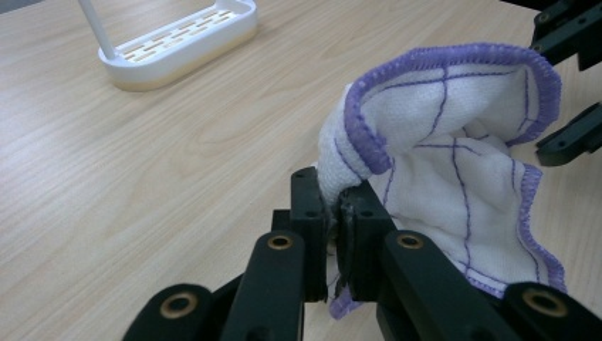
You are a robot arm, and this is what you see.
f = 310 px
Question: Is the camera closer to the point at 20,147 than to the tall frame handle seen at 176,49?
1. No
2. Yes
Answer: 2.

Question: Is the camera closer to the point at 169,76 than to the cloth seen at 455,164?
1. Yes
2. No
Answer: 2.

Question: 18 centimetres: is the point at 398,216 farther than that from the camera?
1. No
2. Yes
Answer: 1.

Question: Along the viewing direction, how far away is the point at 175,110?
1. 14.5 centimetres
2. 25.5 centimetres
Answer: 2.

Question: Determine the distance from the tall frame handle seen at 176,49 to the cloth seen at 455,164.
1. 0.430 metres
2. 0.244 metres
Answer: 2.

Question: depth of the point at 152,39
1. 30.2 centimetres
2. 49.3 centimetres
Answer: 1.

